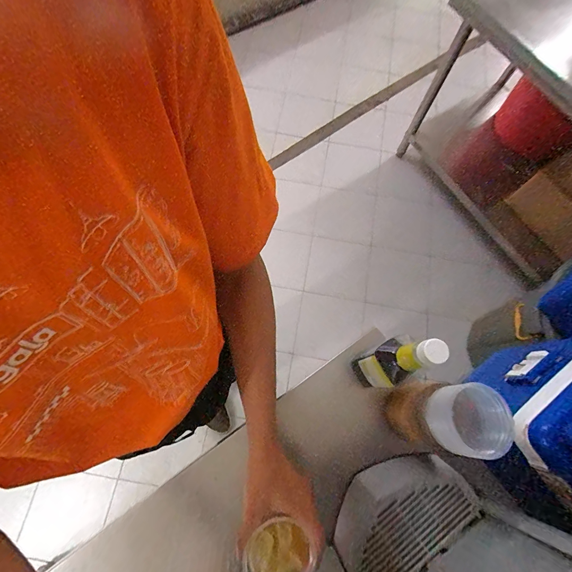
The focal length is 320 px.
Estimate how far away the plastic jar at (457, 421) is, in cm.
49.6
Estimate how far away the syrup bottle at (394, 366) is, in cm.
45.5
